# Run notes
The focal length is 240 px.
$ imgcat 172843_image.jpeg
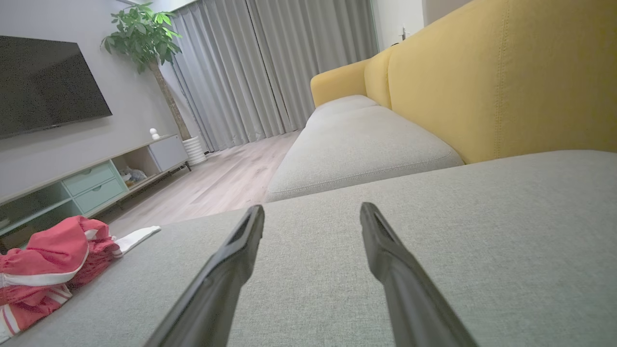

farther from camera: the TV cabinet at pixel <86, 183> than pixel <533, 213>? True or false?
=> true
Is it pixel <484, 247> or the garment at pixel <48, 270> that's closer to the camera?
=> pixel <484, 247>
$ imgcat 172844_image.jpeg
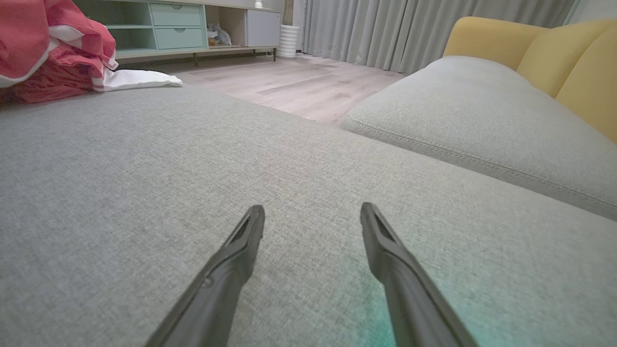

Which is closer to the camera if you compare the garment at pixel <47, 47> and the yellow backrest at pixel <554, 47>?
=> garment
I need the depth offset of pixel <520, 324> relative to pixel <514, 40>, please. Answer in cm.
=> -174.3
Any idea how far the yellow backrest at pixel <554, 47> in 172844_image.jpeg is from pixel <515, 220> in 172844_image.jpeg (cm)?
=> 177.4
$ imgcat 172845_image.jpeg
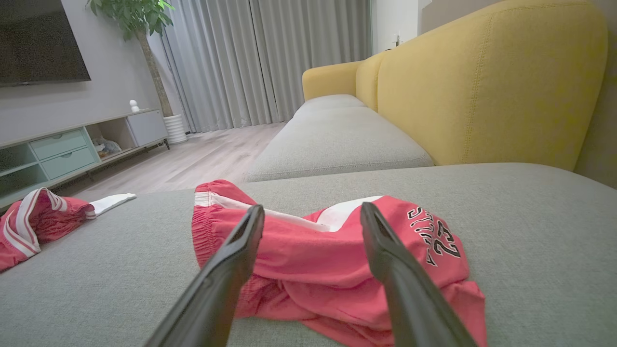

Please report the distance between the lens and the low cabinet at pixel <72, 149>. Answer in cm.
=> 182.7
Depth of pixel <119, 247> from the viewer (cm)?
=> 33.5
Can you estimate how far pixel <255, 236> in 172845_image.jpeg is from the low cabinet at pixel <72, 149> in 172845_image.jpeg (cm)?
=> 257.3
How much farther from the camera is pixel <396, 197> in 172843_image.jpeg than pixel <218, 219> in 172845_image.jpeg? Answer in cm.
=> 16.1
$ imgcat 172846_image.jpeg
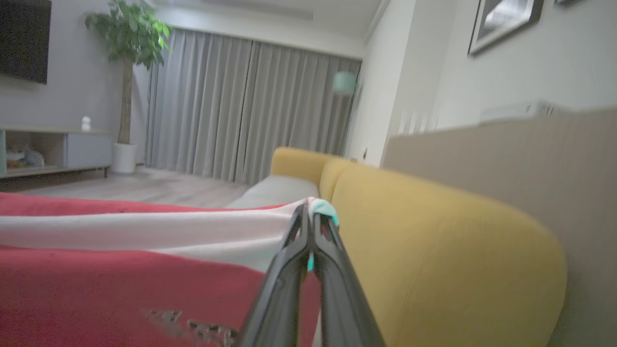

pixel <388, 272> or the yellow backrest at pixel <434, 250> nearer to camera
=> yellow backrest at pixel <434, 250>
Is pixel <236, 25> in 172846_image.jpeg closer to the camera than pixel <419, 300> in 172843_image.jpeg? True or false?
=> false
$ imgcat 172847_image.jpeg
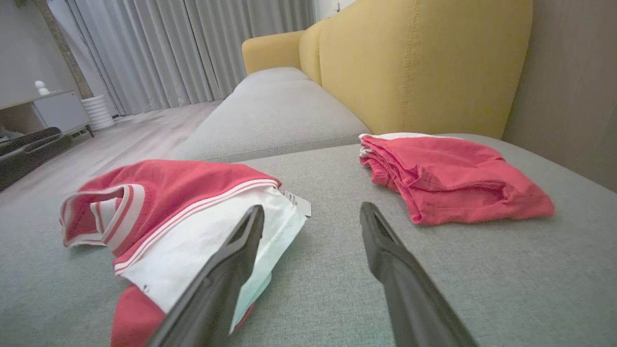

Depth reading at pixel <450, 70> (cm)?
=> 49.6
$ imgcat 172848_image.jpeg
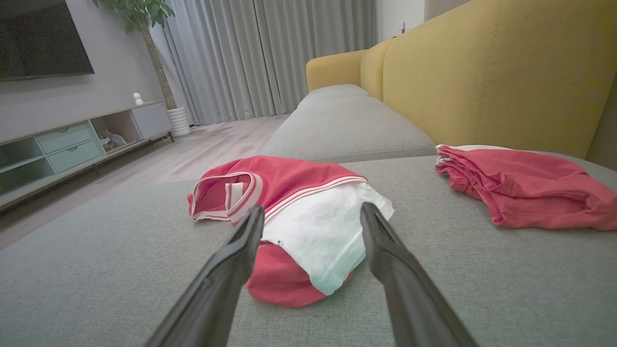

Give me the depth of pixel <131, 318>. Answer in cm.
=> 21.9
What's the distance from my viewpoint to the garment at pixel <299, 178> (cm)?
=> 29.1
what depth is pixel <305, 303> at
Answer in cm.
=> 19.7
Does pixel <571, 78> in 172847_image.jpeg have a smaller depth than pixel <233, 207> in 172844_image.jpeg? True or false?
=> false
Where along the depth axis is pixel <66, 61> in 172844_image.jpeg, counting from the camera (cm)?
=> 24.8
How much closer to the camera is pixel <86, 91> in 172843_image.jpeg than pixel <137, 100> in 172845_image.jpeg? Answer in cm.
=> 70.9
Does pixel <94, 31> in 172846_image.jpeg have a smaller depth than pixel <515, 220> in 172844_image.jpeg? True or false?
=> false
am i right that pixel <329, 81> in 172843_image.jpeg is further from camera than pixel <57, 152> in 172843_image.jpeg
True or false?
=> true
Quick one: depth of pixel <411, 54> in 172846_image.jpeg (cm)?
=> 155.8
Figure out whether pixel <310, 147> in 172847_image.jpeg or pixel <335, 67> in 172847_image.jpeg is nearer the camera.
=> pixel <310, 147> in 172847_image.jpeg
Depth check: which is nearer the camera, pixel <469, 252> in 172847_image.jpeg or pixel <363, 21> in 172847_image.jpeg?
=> pixel <469, 252> in 172847_image.jpeg
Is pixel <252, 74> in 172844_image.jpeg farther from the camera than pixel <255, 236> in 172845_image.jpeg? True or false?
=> true
